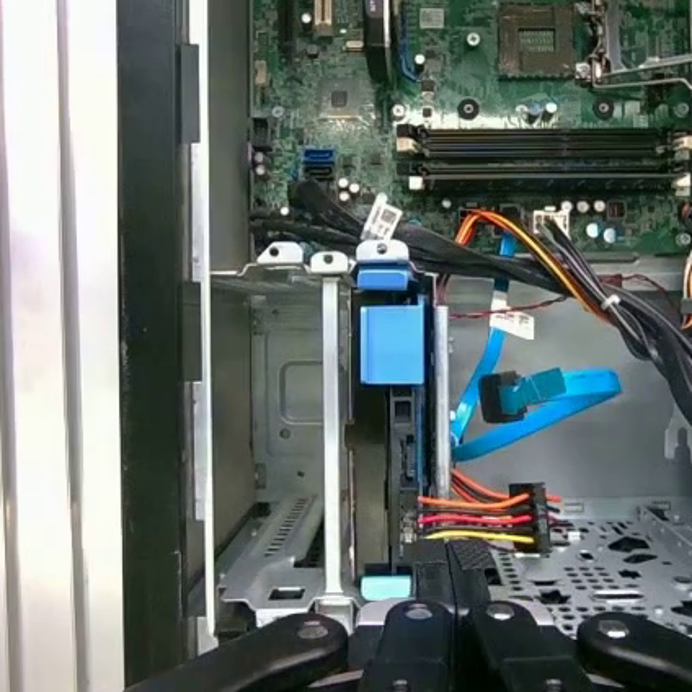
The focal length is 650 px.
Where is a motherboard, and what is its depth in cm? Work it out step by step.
Location: (430, 72)
Edges: (253, 88), (691, 88)
Apparent span = 691 - 253 = 438 px
Physical span ≈ 24.1 cm
Depth = focal length × physical span / apparent span = 650 × 24.1 / 438 = 35.8 cm
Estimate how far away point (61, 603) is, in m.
0.376
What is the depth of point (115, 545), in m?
0.376
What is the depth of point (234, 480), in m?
0.312
